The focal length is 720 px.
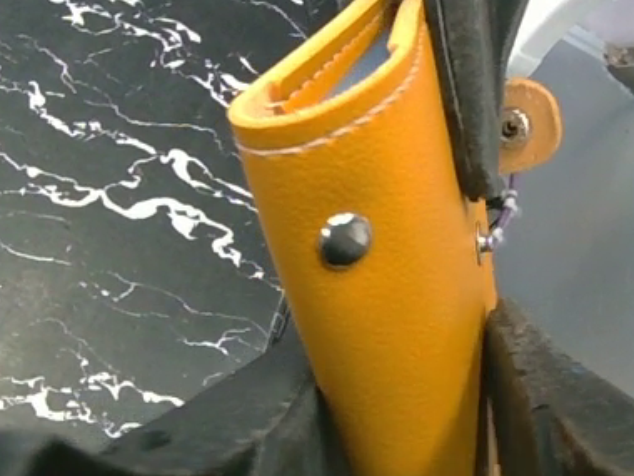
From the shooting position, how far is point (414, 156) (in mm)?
86

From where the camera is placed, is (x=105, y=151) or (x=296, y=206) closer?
(x=296, y=206)

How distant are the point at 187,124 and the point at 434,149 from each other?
18.41 inches

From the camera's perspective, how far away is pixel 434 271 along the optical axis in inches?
3.64

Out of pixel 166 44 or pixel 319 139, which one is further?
pixel 166 44

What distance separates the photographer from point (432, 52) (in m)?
0.107

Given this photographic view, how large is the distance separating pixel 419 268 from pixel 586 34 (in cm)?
78.0

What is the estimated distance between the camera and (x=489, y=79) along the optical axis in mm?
110

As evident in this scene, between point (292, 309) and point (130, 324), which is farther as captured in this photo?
point (130, 324)

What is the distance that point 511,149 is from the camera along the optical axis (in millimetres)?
152

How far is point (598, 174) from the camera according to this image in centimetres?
66.9

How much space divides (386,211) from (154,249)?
0.421m

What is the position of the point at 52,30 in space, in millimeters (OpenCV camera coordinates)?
(-185, -148, 542)

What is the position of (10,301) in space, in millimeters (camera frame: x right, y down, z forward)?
(-173, 36, 447)

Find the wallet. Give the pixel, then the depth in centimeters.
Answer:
(389, 288), 8.9 centimeters

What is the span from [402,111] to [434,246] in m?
0.019

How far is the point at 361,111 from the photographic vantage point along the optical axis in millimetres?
79

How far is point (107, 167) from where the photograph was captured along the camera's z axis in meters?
0.506
